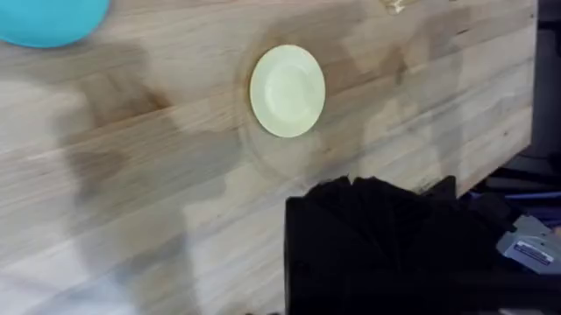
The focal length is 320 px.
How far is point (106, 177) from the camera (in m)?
0.310
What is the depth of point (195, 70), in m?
0.343
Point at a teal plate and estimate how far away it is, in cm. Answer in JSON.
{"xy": [48, 18], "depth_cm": 26.6}
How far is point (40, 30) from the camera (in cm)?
26.4
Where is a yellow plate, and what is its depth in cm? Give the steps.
Location: (288, 90)
Endpoints: (287, 45), (287, 137)
Span in the image = 137 - 45 = 92 px
Real span ≈ 11.6 cm
Distance = focal length · real span / span in the image = 320 · 11.6 / 92 = 40.3 cm
